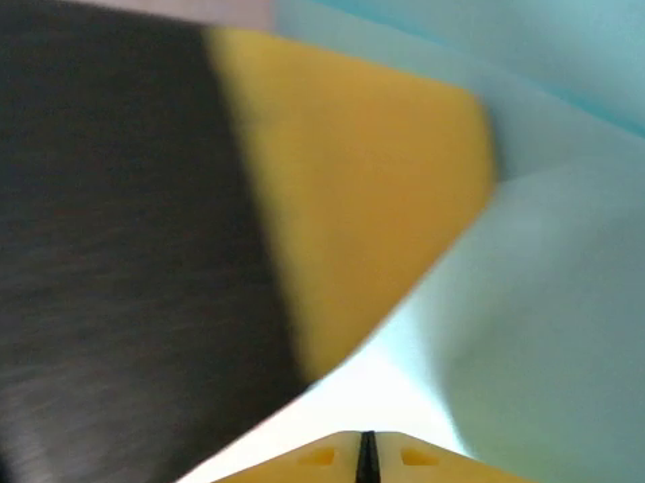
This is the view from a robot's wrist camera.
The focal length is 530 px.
Q1. Estimate the distance between the camera and the paper @ (609, 291). Roughly is fine.
A1. Around 69 millimetres.

Q2. In this image, is the spot at pixel (27, 287) over 37 millimetres away from the camera?
A2. Yes.

Q3. Could you estimate how far the spot at pixel (432, 150) is from the camera? Roughly is fine.
A3. Around 63 millimetres.

Q4. Need depth of the spot at pixel (474, 26) from the camera. Roughly is fine.
A4. Around 72 millimetres.

Q5. how far away is the spot at pixel (504, 128) from the camera in this shot
Roughly is fine.
A5. Around 73 millimetres.

Q6. Between the spot at pixel (524, 398) and the spot at pixel (418, 210), what's closest to the camera?
A6. The spot at pixel (418, 210).

Q7. How far is it from the spot at pixel (474, 26) over to the paper @ (609, 291)? Roughly is fine.
A7. Around 41 millimetres.

